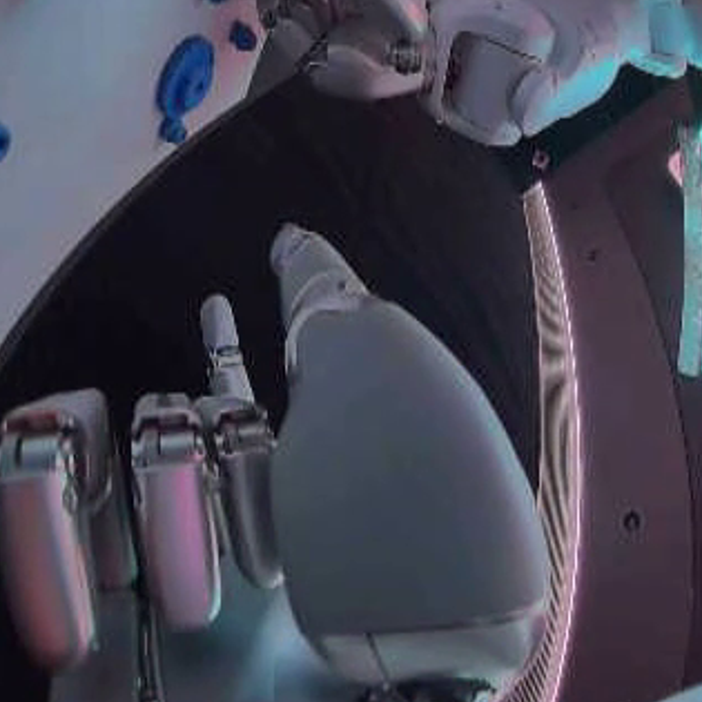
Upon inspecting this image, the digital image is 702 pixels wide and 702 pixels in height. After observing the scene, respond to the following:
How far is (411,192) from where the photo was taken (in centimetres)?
122.4

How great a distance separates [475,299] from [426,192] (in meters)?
0.446

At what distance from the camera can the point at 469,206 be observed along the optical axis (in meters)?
1.543

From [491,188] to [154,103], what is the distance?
2.162 m

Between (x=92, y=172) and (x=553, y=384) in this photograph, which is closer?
(x=92, y=172)

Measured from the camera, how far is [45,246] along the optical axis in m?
0.135

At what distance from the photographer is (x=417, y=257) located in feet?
3.680

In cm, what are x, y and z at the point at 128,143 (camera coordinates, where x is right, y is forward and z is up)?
(-17.0, 17.3, 13.6)

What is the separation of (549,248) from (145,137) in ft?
7.679

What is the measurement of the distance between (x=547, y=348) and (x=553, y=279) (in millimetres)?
434

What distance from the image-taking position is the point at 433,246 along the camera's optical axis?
1.209 meters

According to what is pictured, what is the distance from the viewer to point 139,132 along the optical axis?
0.583ft

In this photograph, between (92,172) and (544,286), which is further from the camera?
(544,286)

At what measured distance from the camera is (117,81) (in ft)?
0.403

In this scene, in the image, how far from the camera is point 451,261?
49.79 inches

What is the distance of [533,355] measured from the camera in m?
1.563

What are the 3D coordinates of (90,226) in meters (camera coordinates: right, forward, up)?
(-0.213, 0.180, 0.088)

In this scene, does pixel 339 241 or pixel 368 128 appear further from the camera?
pixel 368 128

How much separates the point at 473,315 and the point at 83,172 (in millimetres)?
1336

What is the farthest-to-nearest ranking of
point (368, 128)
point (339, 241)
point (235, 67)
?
point (368, 128), point (339, 241), point (235, 67)

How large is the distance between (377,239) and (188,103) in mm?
854

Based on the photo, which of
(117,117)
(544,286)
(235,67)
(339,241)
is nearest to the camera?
(117,117)

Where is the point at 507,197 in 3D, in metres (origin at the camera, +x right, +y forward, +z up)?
(1.193, 2.021, 0.916)
